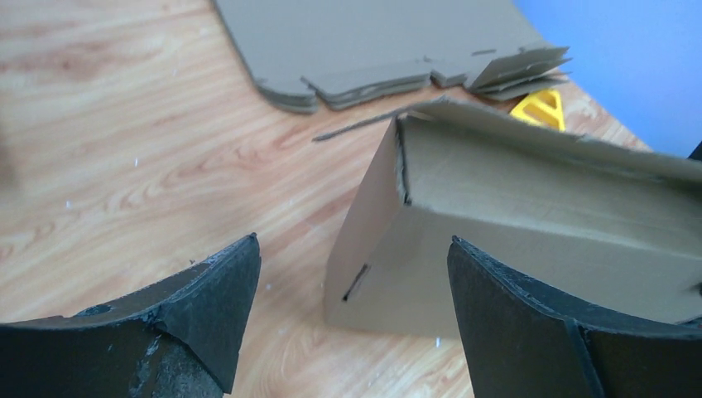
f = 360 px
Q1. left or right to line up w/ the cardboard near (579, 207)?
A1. right

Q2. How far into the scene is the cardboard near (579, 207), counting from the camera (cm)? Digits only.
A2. 18.6

